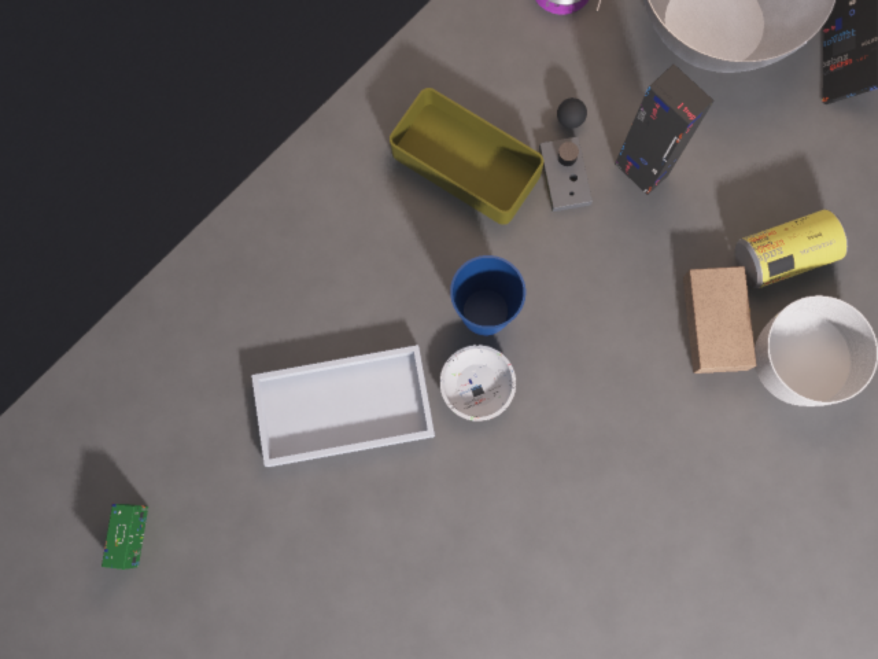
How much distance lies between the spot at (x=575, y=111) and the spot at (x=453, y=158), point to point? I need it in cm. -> 17 cm.
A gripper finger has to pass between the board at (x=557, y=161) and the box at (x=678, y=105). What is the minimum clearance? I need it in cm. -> 4 cm.
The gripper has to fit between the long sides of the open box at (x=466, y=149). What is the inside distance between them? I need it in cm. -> 9 cm.
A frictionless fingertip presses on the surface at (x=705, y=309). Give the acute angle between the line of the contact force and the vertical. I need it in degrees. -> 0 deg.
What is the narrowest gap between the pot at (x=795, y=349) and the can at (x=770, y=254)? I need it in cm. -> 4 cm.
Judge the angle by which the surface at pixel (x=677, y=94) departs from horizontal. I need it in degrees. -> 0 deg.
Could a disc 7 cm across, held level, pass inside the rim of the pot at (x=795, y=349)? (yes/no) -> Yes.
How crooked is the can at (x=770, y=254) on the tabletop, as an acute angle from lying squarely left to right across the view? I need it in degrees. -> 20 deg.
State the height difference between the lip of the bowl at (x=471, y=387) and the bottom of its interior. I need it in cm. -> 2 cm.
